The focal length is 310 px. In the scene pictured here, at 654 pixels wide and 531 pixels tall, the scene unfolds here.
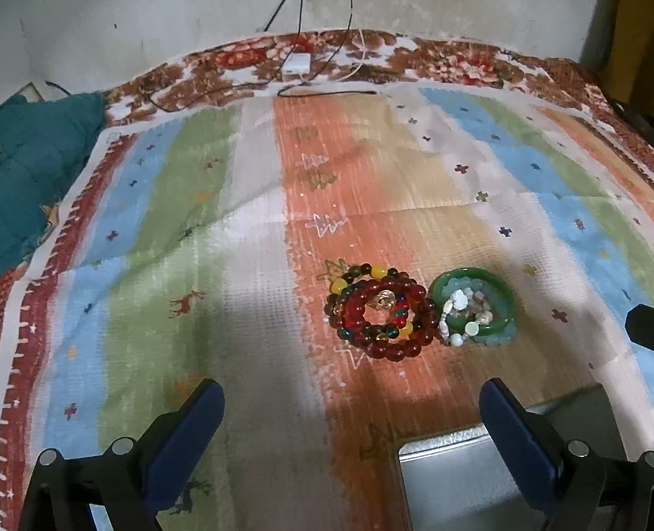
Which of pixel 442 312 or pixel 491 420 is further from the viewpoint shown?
pixel 442 312

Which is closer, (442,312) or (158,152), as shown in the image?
(442,312)

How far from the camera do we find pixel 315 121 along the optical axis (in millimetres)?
473

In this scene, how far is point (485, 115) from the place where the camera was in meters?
0.527

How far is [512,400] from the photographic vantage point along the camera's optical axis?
0.081 meters

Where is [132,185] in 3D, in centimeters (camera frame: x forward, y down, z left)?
(40.3, -12.9, 29.7)

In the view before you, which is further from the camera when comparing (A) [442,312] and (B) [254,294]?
(B) [254,294]

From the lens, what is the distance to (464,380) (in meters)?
0.205

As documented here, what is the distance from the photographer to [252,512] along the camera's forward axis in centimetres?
14.5

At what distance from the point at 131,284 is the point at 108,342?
2.52 inches

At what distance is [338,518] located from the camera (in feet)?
0.479

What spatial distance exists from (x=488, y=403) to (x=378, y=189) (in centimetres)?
29.4

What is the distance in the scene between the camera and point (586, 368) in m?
0.192

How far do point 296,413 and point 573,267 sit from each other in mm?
319

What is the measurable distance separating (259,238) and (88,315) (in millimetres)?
202

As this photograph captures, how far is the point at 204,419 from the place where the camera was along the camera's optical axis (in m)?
0.088

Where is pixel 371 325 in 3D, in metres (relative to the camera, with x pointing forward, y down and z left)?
(0.238, 0.047, -0.034)
